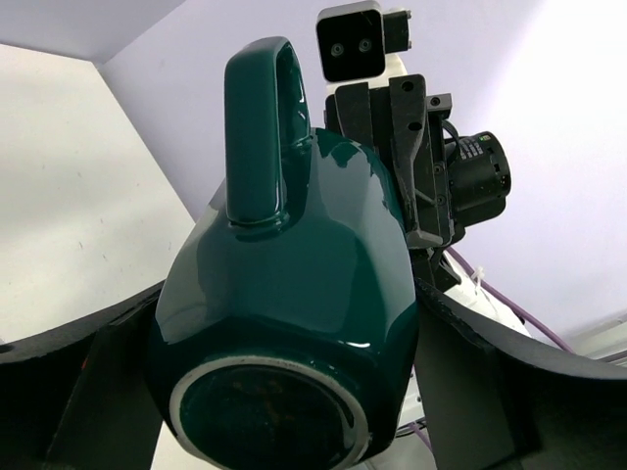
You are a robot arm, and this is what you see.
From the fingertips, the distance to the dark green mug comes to three inches.
